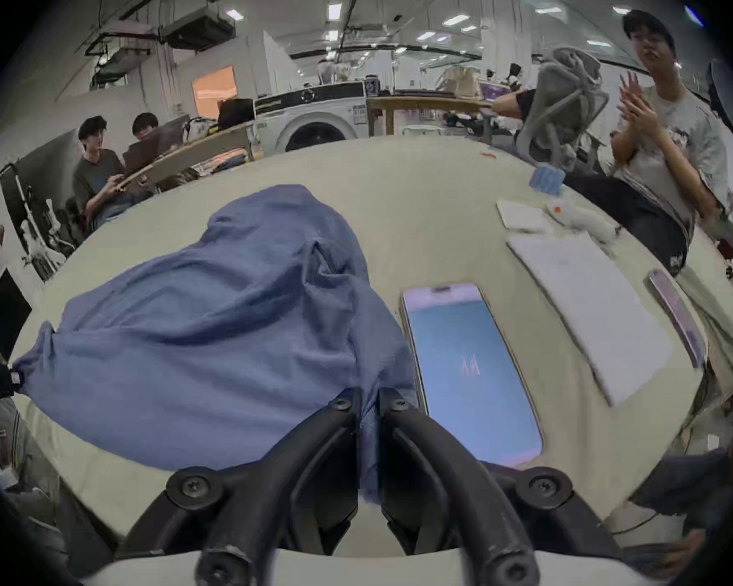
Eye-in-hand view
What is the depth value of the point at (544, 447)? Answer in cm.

10.0 cm.

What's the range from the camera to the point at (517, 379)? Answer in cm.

13.6 cm.

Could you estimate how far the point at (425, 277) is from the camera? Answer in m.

0.218 m.

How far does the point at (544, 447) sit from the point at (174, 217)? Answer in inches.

30.1 in.

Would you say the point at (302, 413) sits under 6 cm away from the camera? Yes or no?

No.

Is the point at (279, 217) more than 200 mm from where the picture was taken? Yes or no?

Yes.

